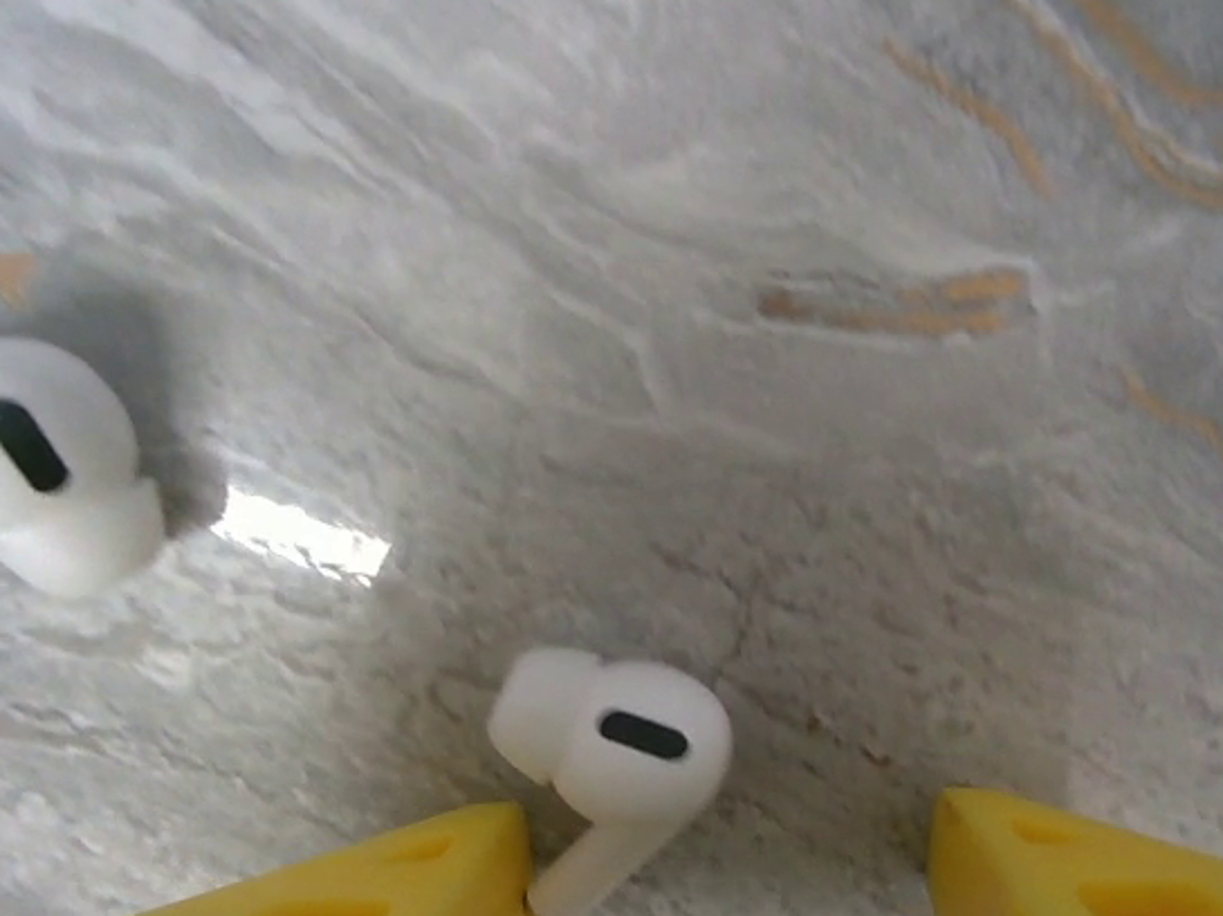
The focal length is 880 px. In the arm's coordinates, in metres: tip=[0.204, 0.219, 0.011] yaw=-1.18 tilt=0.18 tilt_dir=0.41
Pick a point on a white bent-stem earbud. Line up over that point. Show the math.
White bent-stem earbud: at (611, 757)
Where the gripper would land: (730, 837)
Offset right in the image ≈ -0.011 m
Offset up in the image ≈ 0.016 m
Image right, in the arm's axes = (cos(yaw), sin(yaw)) = (cos(-1.18), sin(-1.18)) = (0.381, -0.925)
Image up, in the arm's axes = (-sin(yaw), cos(yaw)) = (0.925, 0.381)
Move = offset right × image right + offset up × image up = -0.011 × (0.381, -0.925) + 0.016 × (0.925, 0.381) = (0.011, 0.016) m
Goal = tip + move = (0.204, 0.219) + (0.011, 0.016) = (0.215, 0.235) m
Distance to move = √(0.011² + 0.016²) = 0.019 m
Lined up already (within 0.02 m)? 0.019 < 0.02, so yes
